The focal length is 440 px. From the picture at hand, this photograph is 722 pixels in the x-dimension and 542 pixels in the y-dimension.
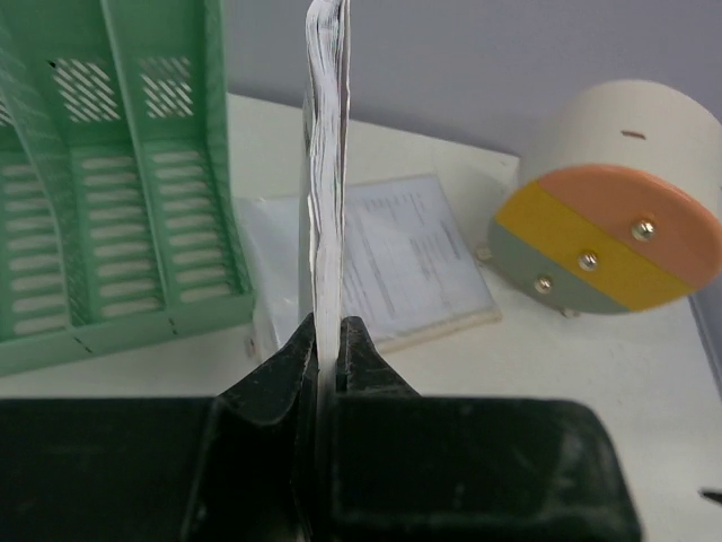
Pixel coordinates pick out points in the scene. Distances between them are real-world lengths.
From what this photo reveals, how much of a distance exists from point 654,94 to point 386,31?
31.9 centimetres

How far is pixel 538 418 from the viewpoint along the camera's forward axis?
1.32 inches

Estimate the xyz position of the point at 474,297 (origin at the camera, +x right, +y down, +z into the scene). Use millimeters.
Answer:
(167, 30, 606)

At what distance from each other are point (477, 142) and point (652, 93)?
29.3 centimetres

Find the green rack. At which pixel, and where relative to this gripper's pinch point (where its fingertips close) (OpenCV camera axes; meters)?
(112, 192), offset (-0.281, -0.115, 0.375)

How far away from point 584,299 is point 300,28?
50.2cm

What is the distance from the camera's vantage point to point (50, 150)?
16.83 inches

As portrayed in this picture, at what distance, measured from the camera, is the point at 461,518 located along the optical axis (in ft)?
0.096

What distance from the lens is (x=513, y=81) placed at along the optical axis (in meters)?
0.629

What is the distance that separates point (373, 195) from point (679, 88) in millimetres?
475

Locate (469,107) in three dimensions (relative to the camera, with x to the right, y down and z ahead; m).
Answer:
(0.180, -0.257, 0.676)

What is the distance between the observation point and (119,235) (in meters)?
0.507

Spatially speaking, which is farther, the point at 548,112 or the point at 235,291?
the point at 548,112

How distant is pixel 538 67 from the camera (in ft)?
1.988

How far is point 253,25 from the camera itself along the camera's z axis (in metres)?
0.549

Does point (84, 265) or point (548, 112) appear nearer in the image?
point (84, 265)

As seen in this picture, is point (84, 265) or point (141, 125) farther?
point (141, 125)

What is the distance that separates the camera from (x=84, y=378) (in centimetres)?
44.2
